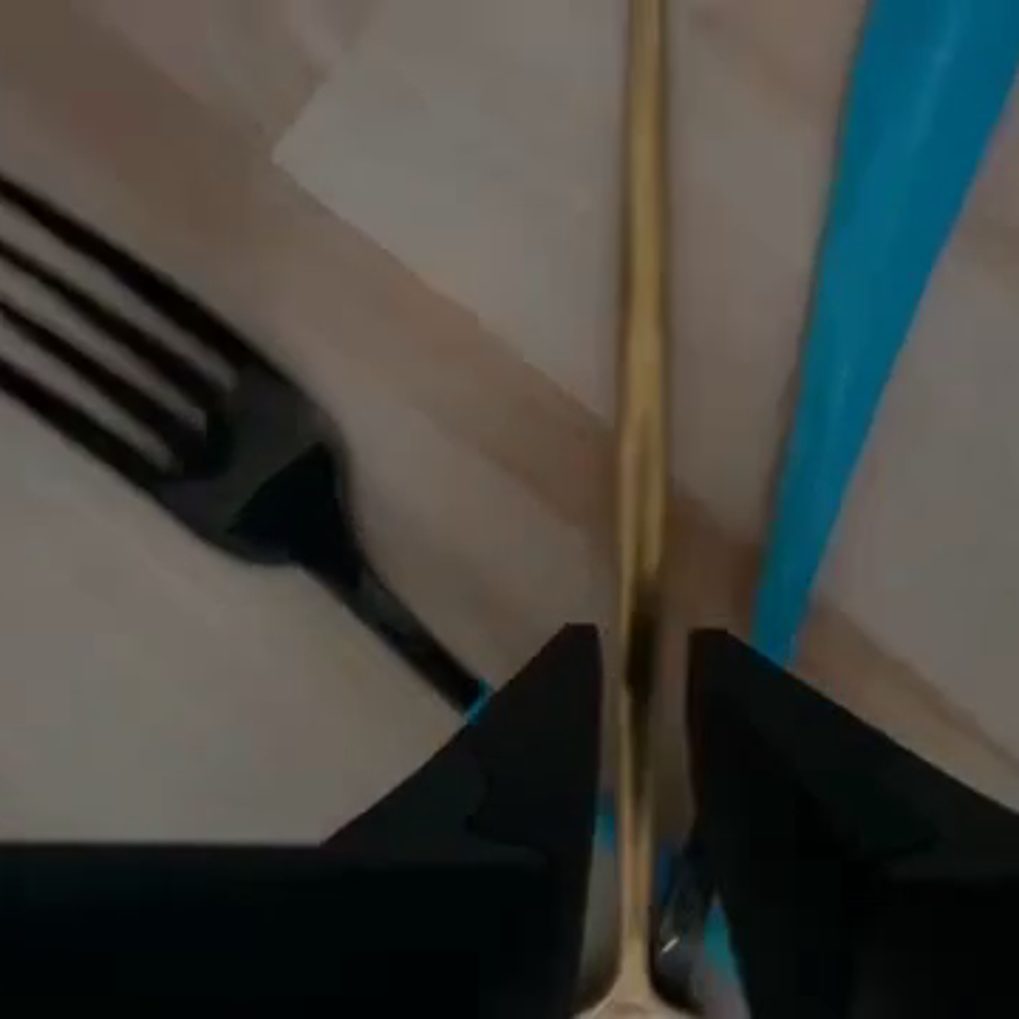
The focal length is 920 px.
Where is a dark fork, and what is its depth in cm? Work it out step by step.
Location: (244, 476)
Endpoints: (129, 480), (234, 329)
Size in pixels = √((234 - 129)² + (480 - 329)²) = 184 px
Physical size ≈ 2.5 cm
Distance = focal length · physical size / size in pixels = 920 · 2.5 / 184 = 12.5 cm
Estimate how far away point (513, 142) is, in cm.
11.4
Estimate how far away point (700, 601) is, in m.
0.116
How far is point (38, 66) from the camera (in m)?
0.118
